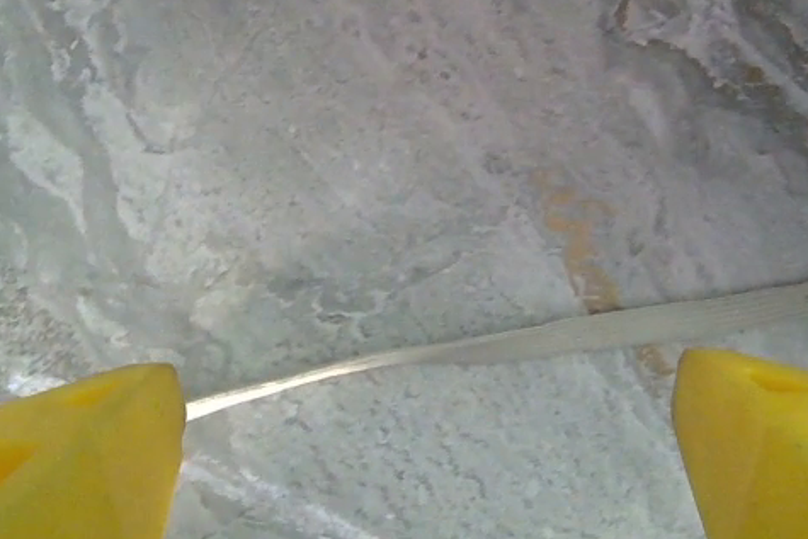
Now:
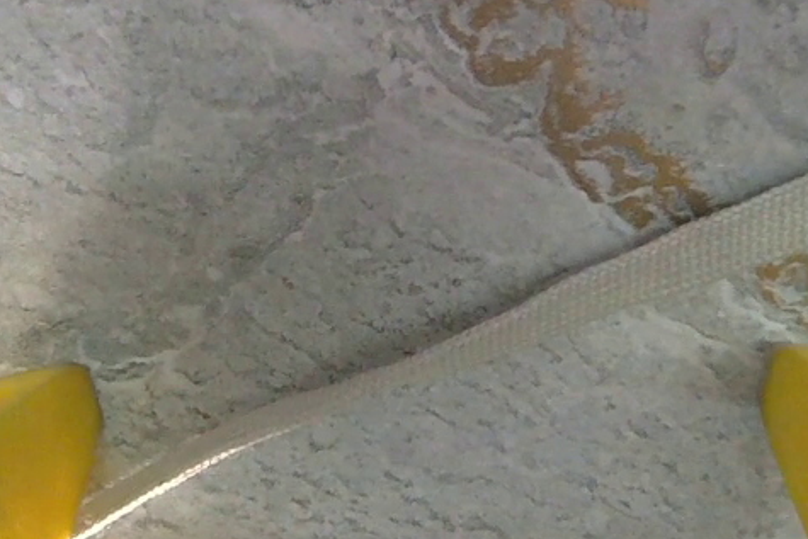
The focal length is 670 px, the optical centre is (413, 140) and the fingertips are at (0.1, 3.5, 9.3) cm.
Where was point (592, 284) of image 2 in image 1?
[570, 324]
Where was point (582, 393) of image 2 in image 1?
[546, 400]
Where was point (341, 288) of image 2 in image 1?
[456, 304]
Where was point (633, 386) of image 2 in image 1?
[570, 403]
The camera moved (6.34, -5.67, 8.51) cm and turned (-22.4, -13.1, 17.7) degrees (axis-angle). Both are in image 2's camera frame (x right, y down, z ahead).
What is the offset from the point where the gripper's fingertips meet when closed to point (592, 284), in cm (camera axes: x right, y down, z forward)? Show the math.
Same point in image 1: (570, 324)
Lens distortion: small
Corrected for the turn = (570, 324) rotated by (22.4, 13.1, -17.7) degrees = (751, -21)
Disparity in y = -21 - 284 = -305 px
Pixels from centre = -21 - 140 = -161 px
Depth = (focal length * move down - pixels from centre * move ahead) / disparity = (670 * (-5.67) - (-161) * 8.51) / (-305) = (-3798.9 - (-1370.11)) / (-305) = -2428.79 / (-305) = 8.0 cm
Right of the camera = (x - centre x) * depth / focal length = (592 - 413) * 8.0 / 670 = 2.1 cm
Down from the camera = (y - centre y) * depth / focal length = (284 - 140) * 8.0 / 670 = 1.7 cm
Offset = (right, down, depth) - fingertips = (2.1, 1.7, 8.0) - (0.1, 3.5, 9.3) = (2.0, -1.8, -1.3) cm
Between the fingers? no
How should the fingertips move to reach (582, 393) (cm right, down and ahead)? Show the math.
Same point in image 1: (546, 400)
Lens distortion: small
Corrected for the turn = (546, 400) rotated by (22.4, 13.1, -17.7) degrees = (738, 61)
Disparity in y = 61 - 393 = -332 px
Pixels from centre = 61 - 140 = -79 px
Depth = (focal length * move down - pixels from centre * move ahead) / disparity = (670 * (-5.67) - (-79) * 8.51) / (-332) = (-3798.9 - (-672.29)) / (-332) = -3126.61 / (-332) = 9.4 cm
Right of the camera = (x - centre x) * depth / focal length = (582 - 413) * 9.4 / 670 = 2.4 cm
Down from the camera = (y - centre y) * depth / focal length = (393 - 140) * 9.4 / 670 = 3.5 cm
Offset = (right, down, depth) - fingertips = (2.4, 3.5, 9.4) - (0.1, 3.5, 9.3) = (2.3, 0.0, 0.1) cm
Between the fingers? maybe
